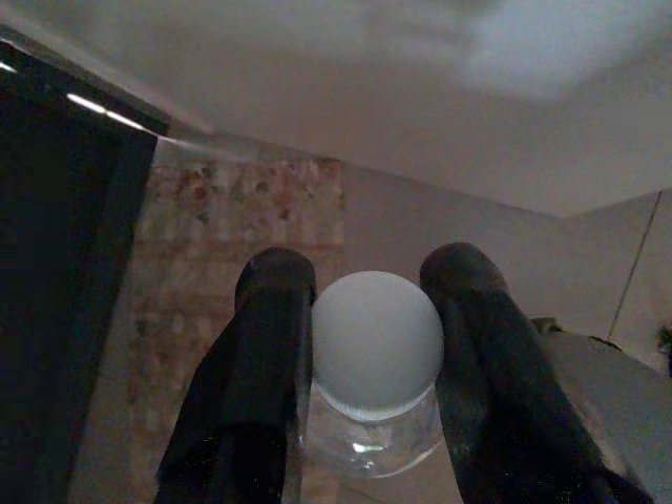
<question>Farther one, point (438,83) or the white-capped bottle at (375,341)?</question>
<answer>Point (438,83).</answer>
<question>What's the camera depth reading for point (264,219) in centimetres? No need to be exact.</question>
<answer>69 centimeters.</answer>
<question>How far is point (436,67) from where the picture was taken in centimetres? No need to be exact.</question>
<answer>22 centimeters.</answer>
